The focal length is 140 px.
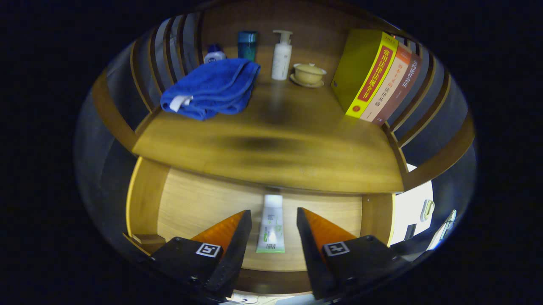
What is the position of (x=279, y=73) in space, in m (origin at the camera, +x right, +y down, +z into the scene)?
(0.014, -0.290, 0.343)

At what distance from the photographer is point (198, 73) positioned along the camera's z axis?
9.14 inches

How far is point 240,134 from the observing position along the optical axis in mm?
237

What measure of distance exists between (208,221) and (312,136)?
29.7 centimetres

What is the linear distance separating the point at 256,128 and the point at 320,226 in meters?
0.207

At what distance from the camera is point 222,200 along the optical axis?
276 mm

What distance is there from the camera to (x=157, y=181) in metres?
0.241

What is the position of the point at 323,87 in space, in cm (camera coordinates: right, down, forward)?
(14.8, -25.0, 35.9)

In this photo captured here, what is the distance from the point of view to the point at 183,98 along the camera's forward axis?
0.688 ft

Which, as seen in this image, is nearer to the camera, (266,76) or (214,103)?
(214,103)

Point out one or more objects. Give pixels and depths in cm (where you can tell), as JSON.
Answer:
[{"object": "wooden countertop", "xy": [275, 144], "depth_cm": 23.3}, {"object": "small bottle", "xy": [214, 54]}, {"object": "drawer", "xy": [191, 203], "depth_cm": 26.2}, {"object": "white pump bottle", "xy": [281, 55], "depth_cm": 27.9}, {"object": "lidded bowl", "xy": [309, 73], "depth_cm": 29.6}, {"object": "teal cup", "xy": [247, 44]}]

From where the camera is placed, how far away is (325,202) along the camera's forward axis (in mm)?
285

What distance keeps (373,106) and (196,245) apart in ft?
1.308

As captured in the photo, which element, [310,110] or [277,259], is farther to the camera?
[310,110]

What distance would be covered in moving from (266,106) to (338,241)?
292mm

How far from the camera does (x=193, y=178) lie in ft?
0.958

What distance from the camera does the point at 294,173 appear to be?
207 mm
